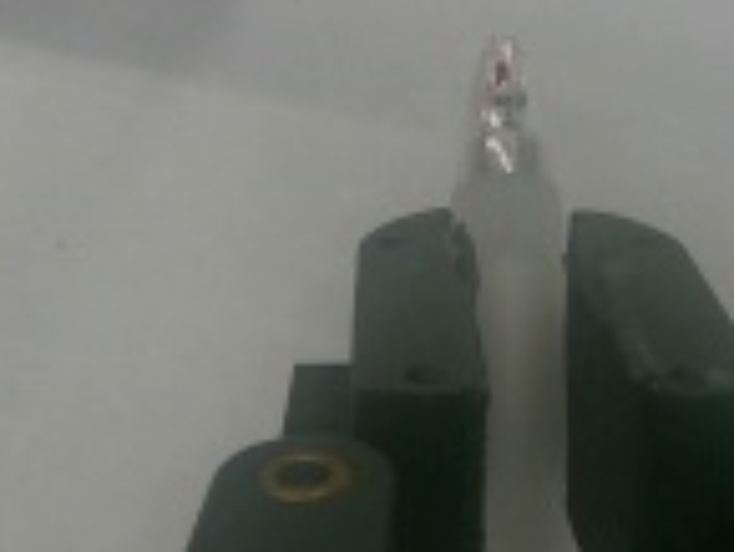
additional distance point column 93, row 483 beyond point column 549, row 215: 3.9 cm.
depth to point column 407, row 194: 15.7 cm.
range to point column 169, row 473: 14.0 cm.
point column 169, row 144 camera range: 16.5 cm.
